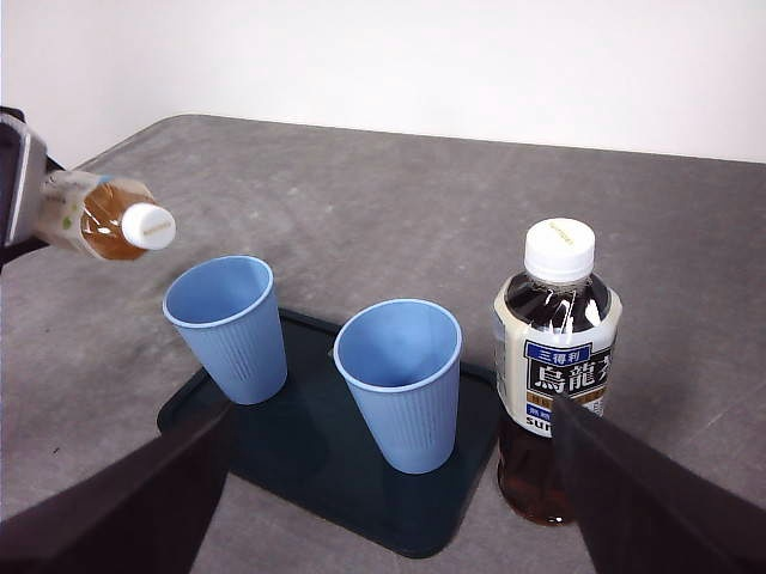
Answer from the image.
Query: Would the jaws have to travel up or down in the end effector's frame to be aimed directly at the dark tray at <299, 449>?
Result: down
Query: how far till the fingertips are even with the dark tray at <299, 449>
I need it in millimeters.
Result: roughly 238mm
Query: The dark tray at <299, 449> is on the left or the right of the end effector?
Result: left
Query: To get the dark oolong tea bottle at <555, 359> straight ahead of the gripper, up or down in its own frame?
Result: down
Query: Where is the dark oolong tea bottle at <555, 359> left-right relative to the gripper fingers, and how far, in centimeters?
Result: right: 7.7cm
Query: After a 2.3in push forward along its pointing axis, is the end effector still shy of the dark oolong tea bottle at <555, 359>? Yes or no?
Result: yes
